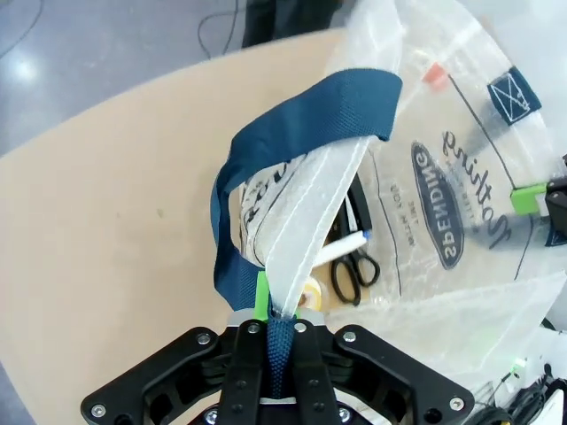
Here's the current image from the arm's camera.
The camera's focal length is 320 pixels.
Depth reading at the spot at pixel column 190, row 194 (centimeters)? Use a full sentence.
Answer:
The depth of the spot at pixel column 190, row 194 is 40.9 cm.
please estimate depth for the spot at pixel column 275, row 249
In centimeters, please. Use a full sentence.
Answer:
The camera is separated from the spot at pixel column 275, row 249 by 13.7 cm.
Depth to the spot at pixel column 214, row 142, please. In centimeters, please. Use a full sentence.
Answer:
The spot at pixel column 214, row 142 lies at roughly 42.1 cm from the camera.
